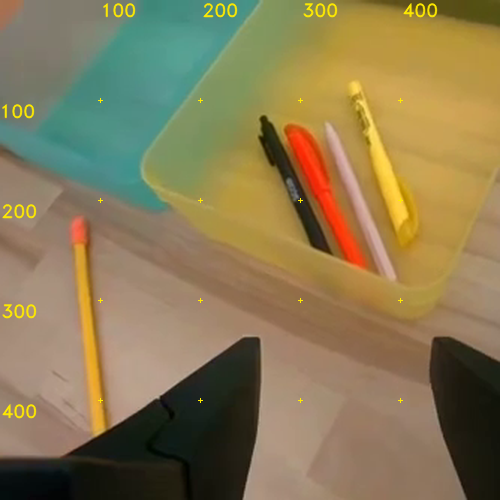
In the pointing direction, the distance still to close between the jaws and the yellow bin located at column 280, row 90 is 298 mm.
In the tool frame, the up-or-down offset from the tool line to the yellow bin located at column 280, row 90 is 54 mm up.
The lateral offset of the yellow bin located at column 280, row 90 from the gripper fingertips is 34 mm left.
